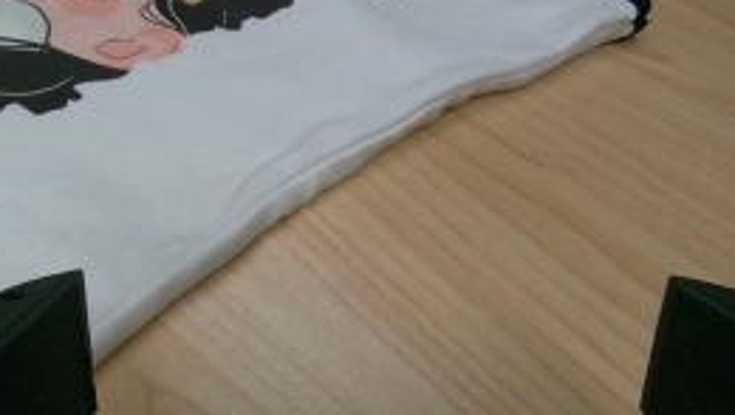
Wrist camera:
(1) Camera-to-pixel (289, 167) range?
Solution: 6.3 inches
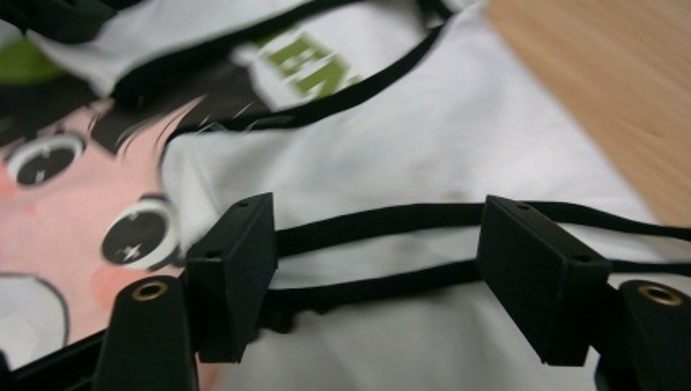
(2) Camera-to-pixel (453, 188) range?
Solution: 5.1 inches
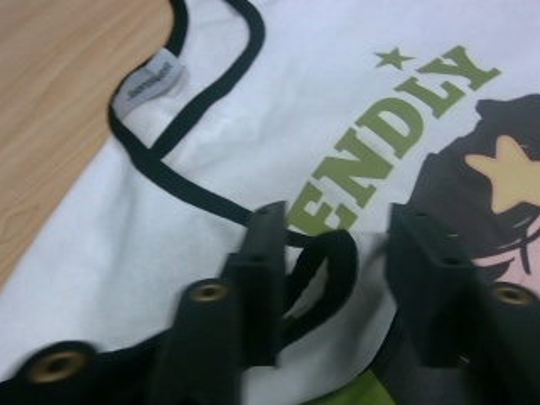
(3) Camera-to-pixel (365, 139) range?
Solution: 5.8 inches
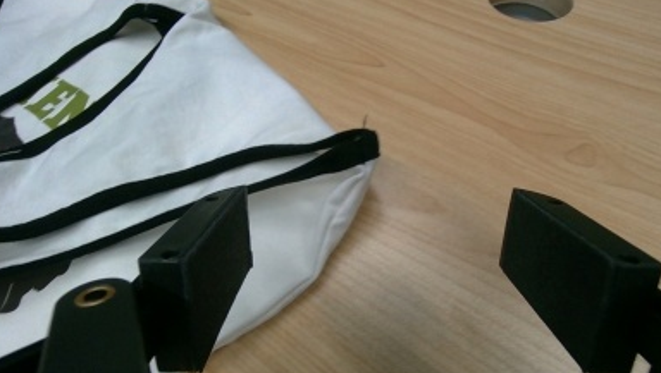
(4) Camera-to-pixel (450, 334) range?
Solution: 4.8 inches
